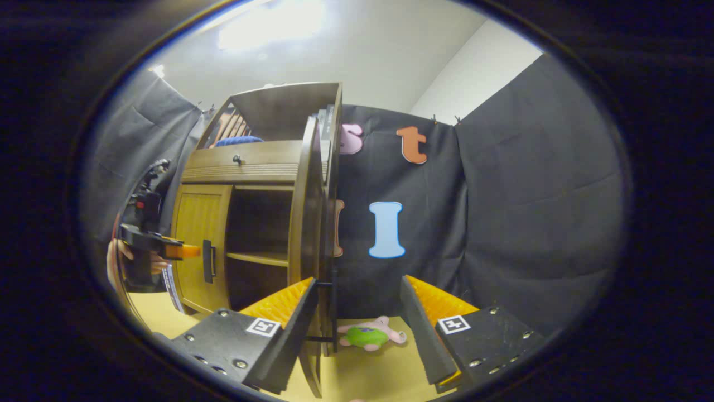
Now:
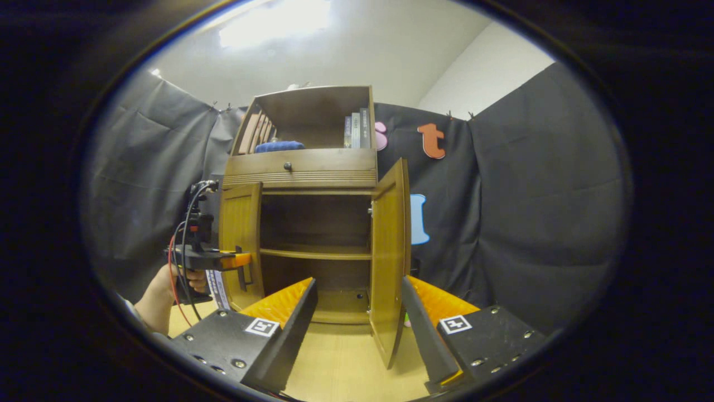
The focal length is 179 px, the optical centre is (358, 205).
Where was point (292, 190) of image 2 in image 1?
[242, 184]
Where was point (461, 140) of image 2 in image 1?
[445, 146]
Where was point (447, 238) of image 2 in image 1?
[426, 251]
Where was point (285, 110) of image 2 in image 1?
[258, 109]
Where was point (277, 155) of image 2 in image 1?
[233, 148]
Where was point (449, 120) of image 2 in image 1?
[433, 124]
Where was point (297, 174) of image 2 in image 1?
[246, 167]
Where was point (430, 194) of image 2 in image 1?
[408, 202]
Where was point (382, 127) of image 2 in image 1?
[358, 129]
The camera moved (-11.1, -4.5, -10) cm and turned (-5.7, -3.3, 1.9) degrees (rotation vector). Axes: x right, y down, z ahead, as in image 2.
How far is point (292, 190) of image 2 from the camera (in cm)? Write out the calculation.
In image 1: (242, 184)
Lens distortion: too large to triangulate
Depth by eye ≈ 54.1 cm
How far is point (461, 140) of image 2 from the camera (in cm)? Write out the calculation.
In image 1: (445, 146)
Lens distortion: too large to triangulate
Depth by eye ≈ 100.7 cm
